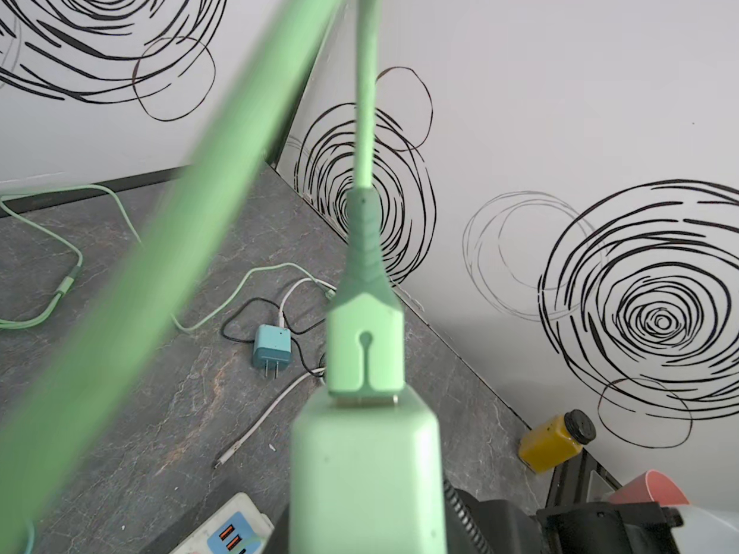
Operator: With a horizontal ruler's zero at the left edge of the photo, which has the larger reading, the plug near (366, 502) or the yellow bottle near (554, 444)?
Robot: the yellow bottle
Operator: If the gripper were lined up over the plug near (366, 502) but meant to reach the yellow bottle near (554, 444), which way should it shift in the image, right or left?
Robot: right
